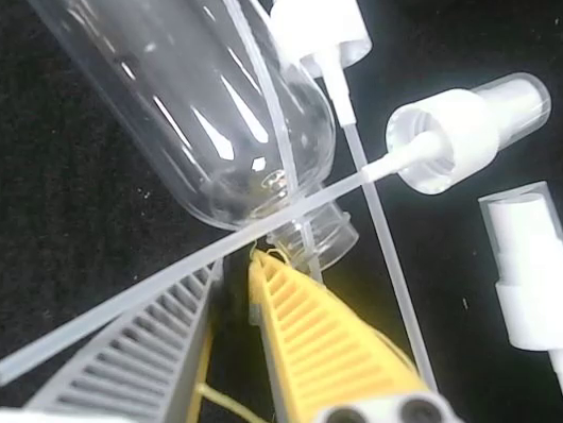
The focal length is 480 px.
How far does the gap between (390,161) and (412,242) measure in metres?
0.031

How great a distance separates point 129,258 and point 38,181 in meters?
0.034

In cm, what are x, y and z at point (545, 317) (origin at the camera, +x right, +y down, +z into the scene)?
(6.9, 2.8, 12.8)

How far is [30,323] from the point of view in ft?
0.438

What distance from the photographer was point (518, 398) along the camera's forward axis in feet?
0.466

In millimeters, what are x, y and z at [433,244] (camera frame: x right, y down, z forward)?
(45, 10, 142)

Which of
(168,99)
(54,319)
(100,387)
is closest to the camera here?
(100,387)

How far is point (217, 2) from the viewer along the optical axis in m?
0.106

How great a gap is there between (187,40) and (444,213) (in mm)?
87

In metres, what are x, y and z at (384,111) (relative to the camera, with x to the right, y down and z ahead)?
(0.031, -0.030, 0.143)

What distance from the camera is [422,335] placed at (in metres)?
0.141

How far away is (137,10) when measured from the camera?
103 mm

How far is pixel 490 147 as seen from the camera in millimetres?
119

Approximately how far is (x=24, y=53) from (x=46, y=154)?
3.0cm

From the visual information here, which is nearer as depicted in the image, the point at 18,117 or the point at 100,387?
the point at 100,387

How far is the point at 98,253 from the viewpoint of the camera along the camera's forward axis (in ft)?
0.445

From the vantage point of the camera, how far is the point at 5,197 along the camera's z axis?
135mm

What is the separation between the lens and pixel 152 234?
0.137 meters

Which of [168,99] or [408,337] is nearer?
[168,99]

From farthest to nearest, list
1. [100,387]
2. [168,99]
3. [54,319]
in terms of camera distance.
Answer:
[54,319] → [168,99] → [100,387]

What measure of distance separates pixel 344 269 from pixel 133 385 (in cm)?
7.2

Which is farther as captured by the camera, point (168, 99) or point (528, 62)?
point (528, 62)
